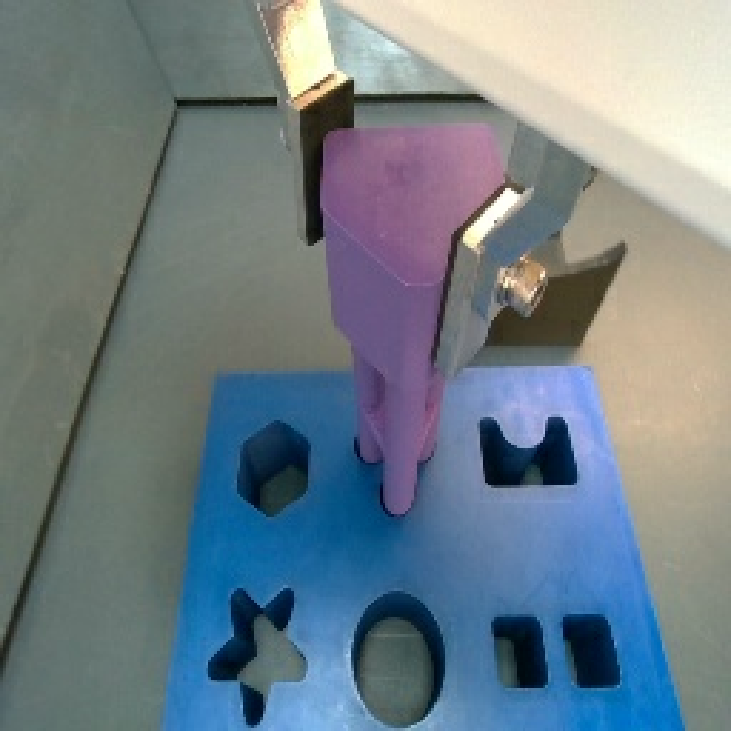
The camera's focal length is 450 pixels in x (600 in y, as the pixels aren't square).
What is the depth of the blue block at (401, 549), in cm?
22.4
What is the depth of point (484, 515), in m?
0.229
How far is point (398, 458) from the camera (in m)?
0.196
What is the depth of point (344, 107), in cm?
14.0
